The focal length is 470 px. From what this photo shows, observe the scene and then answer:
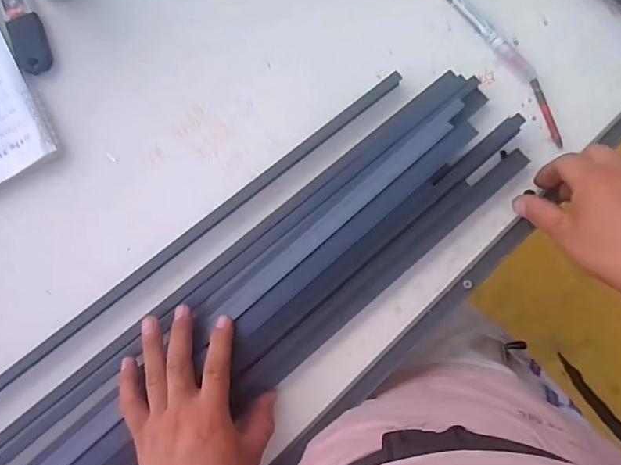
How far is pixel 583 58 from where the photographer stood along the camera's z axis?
18.46 inches

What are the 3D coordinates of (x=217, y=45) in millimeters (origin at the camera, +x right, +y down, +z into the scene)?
(-94, -189, 453)

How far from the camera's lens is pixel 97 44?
0.45 m

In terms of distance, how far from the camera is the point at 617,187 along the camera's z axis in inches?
14.13

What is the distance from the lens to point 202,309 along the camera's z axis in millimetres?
419

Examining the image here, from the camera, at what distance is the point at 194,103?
453 millimetres

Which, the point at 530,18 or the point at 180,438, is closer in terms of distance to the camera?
the point at 180,438

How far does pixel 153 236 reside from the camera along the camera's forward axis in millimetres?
451

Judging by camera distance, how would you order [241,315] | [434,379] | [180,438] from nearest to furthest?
[180,438] → [241,315] → [434,379]

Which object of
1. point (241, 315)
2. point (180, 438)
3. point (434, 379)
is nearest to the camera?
point (180, 438)

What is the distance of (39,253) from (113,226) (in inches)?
3.04

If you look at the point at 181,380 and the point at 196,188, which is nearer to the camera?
the point at 181,380

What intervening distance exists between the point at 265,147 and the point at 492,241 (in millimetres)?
231

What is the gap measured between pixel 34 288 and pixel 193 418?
214 millimetres

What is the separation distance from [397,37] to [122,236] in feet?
1.11

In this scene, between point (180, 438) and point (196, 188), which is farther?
point (196, 188)

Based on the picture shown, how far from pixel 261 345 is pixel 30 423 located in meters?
0.23

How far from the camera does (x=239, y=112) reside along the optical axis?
0.45 m

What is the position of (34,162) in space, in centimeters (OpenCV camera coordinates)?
(-26.9, -6.7, 42.4)

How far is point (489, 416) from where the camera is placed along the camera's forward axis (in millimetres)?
370

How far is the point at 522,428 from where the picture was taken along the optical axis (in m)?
0.36

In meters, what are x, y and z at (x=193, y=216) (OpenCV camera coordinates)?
(-0.117, -0.016, 0.451)

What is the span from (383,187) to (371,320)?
0.12m
